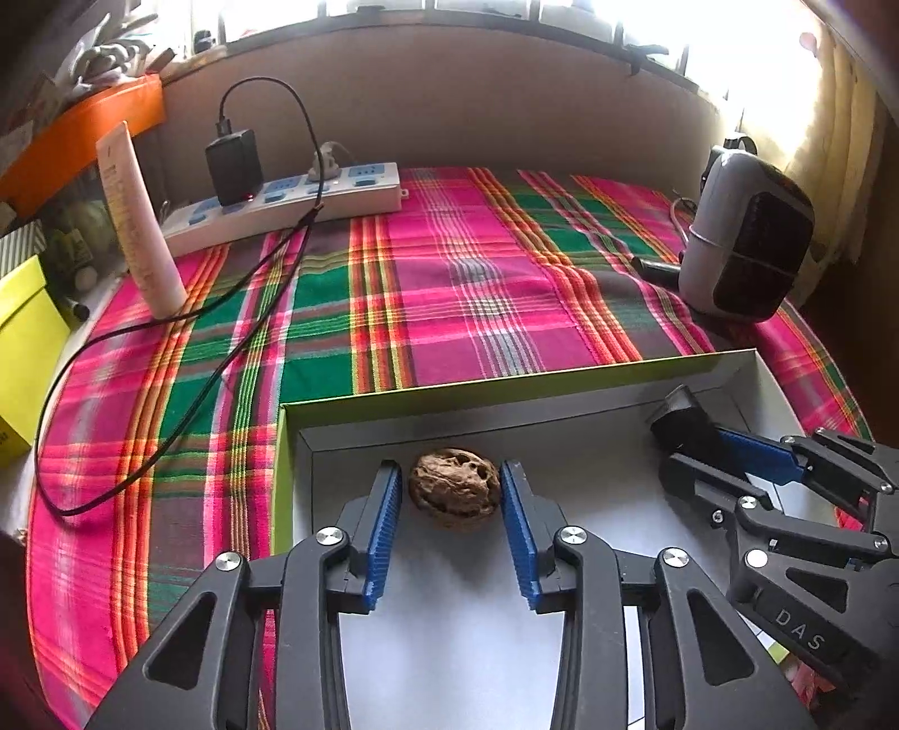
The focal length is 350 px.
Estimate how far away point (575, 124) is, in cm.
37.2
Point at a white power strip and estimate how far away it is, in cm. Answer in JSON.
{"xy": [281, 202], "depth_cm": 24.0}
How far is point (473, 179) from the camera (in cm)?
33.3
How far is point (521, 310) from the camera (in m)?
0.198
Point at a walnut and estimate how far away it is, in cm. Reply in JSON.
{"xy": [454, 487], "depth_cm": 10.6}
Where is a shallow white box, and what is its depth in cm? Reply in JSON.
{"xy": [562, 404], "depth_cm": 14.1}
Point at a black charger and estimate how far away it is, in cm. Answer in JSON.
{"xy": [234, 165], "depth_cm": 21.7}
